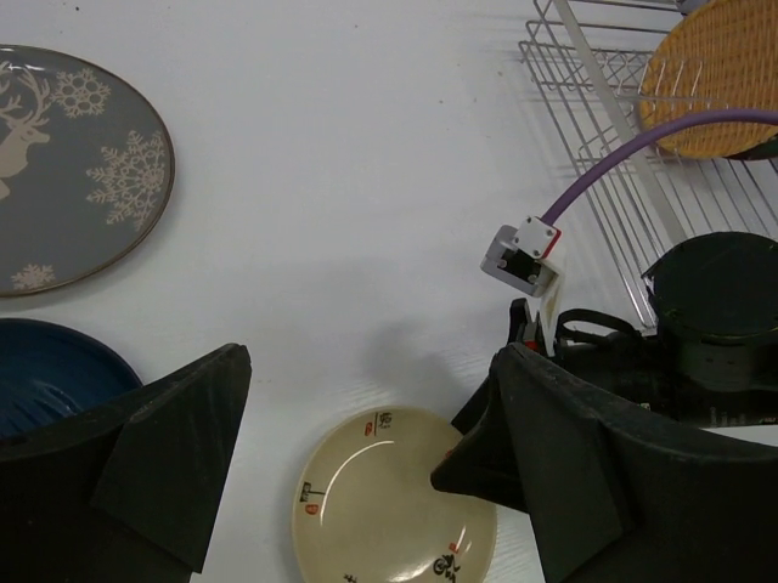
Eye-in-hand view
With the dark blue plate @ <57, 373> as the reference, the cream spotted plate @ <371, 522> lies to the right in the picture.
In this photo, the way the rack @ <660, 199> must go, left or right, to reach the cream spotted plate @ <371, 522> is left.
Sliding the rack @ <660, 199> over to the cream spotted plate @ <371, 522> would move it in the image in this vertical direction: down.
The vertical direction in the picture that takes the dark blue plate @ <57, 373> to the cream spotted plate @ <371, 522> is down.
